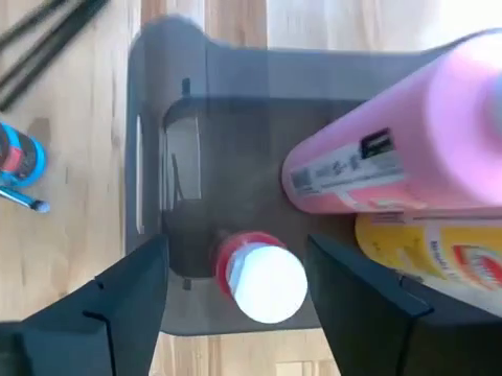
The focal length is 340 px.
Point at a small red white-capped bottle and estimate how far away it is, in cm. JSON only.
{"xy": [260, 277], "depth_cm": 11.8}
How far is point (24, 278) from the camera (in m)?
0.210
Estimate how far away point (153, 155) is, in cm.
22.4
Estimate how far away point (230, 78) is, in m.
0.215
